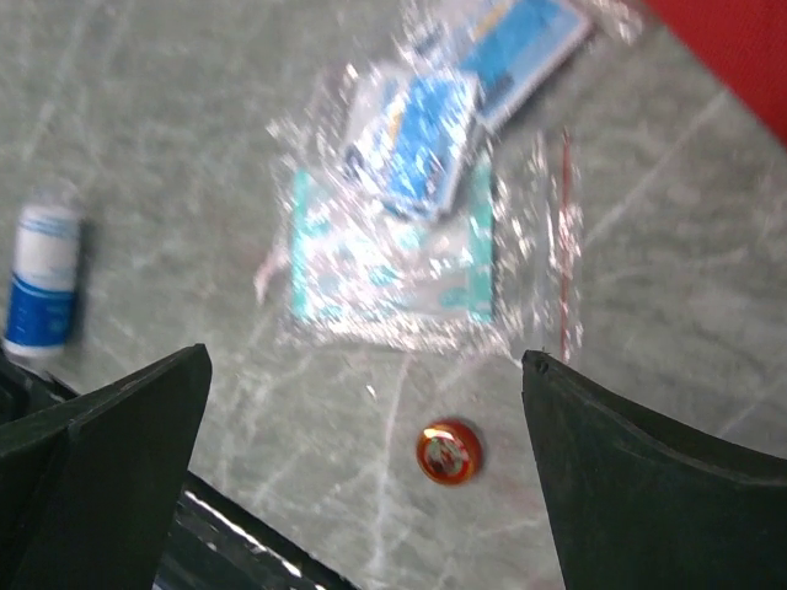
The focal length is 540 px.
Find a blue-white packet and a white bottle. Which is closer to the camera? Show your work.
Blue-white packet: at (501, 39), depth ~ 19.1 cm
White bottle: at (44, 269), depth ~ 29.0 cm
Comparison: 19.1 < 29.0
Closer: blue-white packet
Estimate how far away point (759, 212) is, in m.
0.170
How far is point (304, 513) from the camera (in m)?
0.254
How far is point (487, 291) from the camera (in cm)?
20.6
